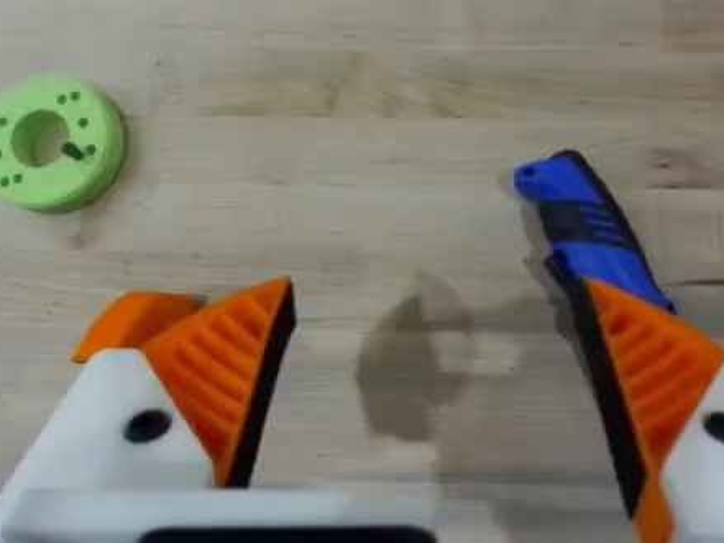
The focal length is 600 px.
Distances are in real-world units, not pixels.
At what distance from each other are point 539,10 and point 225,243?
0.839ft

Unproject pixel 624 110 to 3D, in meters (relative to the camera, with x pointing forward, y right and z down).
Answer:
(0.367, 0.168, -0.103)

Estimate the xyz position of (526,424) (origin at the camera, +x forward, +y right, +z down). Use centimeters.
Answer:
(35.4, 9.9, 9.2)

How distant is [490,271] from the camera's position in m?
0.368

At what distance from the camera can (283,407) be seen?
0.378m

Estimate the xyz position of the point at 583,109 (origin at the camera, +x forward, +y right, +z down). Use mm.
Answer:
(372, 142, -105)

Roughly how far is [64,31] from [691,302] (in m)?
0.450

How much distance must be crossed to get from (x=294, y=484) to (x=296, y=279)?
0.409ft

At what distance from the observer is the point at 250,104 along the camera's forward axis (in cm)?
40.6

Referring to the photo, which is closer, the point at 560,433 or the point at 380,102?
the point at 560,433

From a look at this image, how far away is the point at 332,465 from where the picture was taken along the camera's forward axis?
0.369 meters

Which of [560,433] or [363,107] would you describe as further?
[363,107]

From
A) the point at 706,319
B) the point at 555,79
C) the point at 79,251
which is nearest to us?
the point at 706,319

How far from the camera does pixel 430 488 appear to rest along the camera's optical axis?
1.177 feet

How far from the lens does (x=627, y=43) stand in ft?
1.222

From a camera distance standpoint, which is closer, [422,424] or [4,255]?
[422,424]

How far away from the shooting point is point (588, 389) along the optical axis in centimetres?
35.1

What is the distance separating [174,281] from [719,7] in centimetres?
39.5

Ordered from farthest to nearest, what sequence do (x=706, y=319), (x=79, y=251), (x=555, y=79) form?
(x=79, y=251)
(x=555, y=79)
(x=706, y=319)

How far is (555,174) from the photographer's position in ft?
1.095

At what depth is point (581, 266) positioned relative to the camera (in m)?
0.326

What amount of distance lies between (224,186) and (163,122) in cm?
6.2

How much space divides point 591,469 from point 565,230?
5.65 inches
